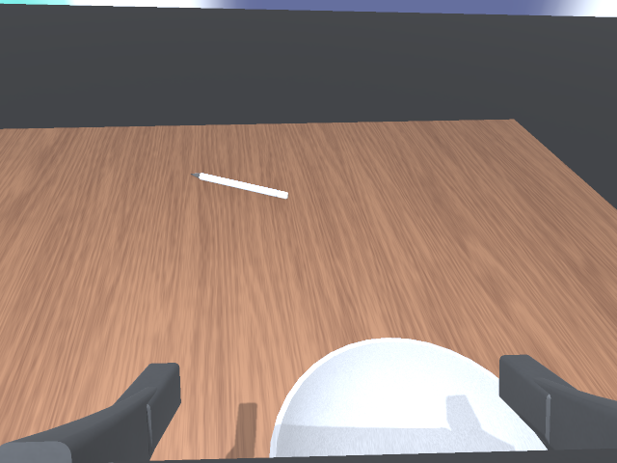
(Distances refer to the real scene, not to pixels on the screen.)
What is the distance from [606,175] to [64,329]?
8.235 feet

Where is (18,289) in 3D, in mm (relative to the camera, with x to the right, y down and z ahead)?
(-226, 45, 347)

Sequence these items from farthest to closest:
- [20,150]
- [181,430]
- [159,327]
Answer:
[20,150] → [159,327] → [181,430]

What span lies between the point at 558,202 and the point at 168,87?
102.86 inches

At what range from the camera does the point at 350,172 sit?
1.667 ft

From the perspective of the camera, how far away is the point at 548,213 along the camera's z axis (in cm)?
46.8

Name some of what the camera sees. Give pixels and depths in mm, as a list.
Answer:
- pen [242, 185]: 464 mm

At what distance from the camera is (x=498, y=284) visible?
15.07 inches

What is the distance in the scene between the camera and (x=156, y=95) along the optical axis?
2597 millimetres

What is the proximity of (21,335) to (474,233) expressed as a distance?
1.281 feet

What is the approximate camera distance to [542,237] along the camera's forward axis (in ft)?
1.430

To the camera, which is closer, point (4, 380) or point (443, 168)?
point (4, 380)

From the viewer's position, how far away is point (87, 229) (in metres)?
0.406

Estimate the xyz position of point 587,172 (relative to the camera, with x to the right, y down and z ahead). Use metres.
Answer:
(1.378, -0.293, 2.198)

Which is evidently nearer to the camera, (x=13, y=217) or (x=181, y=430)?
(x=181, y=430)

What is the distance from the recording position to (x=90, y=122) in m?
2.288

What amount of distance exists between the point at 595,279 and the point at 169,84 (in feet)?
9.014

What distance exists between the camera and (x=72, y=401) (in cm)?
28.0
